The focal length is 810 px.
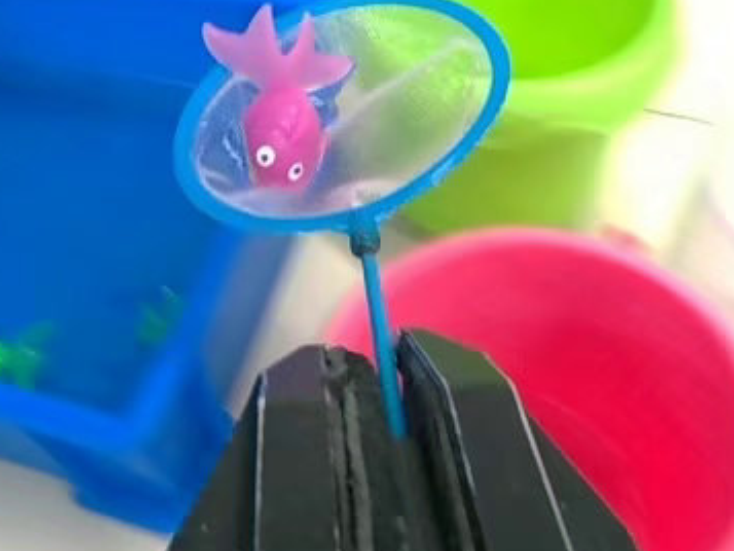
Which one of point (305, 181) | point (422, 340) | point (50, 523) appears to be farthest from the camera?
point (50, 523)

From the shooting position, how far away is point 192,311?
224 millimetres

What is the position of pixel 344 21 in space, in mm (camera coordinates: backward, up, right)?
(-180, 56, -5)

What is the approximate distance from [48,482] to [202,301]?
0.333ft

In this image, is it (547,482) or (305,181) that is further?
(305,181)

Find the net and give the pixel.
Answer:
[346,109]

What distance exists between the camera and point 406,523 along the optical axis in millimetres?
64

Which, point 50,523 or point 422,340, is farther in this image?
point 50,523

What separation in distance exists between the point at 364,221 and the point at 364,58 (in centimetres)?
4.0

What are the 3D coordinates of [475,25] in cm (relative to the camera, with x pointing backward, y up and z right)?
(-17.0, 5.2, 2.2)

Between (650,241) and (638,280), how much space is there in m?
0.123

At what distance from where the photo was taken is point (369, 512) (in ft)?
0.209

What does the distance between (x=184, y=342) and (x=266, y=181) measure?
6.9 cm

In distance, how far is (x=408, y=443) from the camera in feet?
0.240

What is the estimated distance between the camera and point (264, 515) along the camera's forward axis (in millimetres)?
60

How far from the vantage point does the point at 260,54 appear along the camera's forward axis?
0.181 meters

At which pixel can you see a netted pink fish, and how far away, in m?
[274, 118], 0.173 m

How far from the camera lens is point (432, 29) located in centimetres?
17.3

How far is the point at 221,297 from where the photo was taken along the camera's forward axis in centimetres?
23.2
